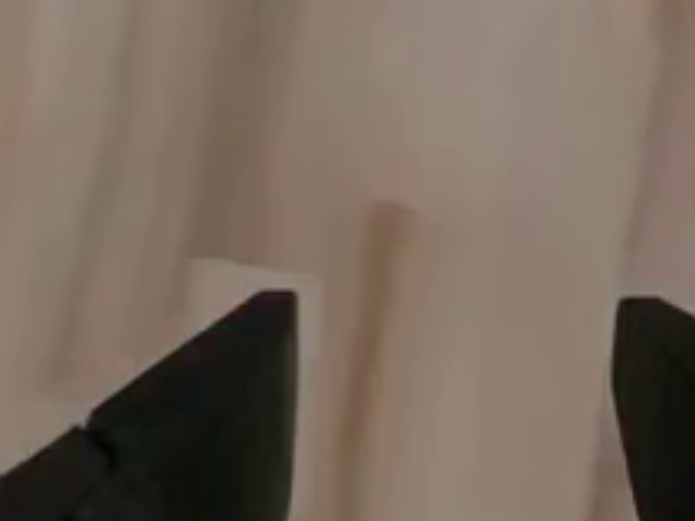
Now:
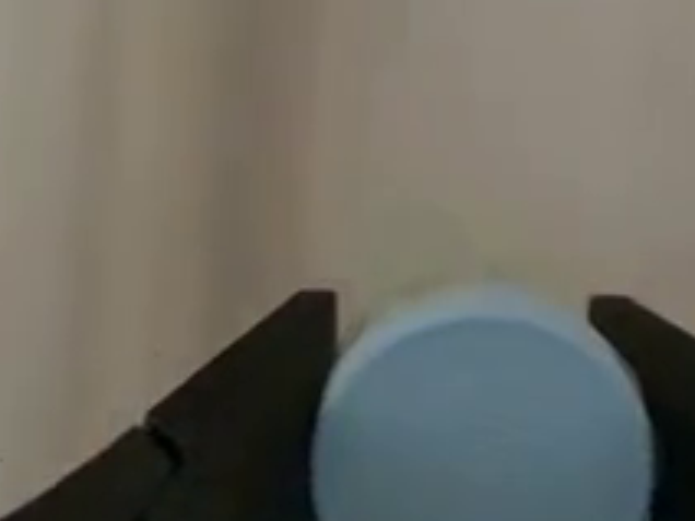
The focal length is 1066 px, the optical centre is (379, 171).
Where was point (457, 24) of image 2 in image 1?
[403, 22]
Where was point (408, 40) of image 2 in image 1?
[367, 28]
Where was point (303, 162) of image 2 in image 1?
[281, 101]
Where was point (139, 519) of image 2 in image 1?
on the gripper
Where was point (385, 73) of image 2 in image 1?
[348, 48]
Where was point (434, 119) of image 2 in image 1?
[377, 86]
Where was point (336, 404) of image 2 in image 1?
moved
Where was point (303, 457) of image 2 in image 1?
on the gripper
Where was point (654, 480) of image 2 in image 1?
on the gripper
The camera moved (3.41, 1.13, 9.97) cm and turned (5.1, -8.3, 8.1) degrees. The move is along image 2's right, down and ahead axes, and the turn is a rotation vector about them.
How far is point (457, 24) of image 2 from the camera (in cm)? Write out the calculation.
In image 1: (403, 22)
Lens distortion: small
Corrected for the turn = (403, 22) rotated by (-5.1, 8.3, -8.1) degrees = (543, 104)
Shift in x = 543 - 457 = 86 px
Pixels from centre = 543 - 379 = 164 px
Depth = (focal length * move right - pixels from centre * move ahead) / shift = (1066 * 3.41 - 164 * 9.97) / 86 = (3635.06 - 1635.08) / 86 = 1999.98 / 86 = 23.3 cm
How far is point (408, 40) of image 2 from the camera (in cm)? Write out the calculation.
In image 1: (367, 28)
Lens distortion: small
Corrected for the turn = (367, 28) rotated by (-5.1, 8.3, -8.1) degrees = (508, 115)
Shift in x = 508 - 408 = 100 px
Pixels from centre = 508 - 379 = 129 px
Depth = (focal length * move right - pixels from centre * move ahead) / shift = (1066 * 3.41 - 129 * 9.97) / 100 = (3635.06 - 1286.13) / 100 = 2348.93 / 100 = 23.5 cm
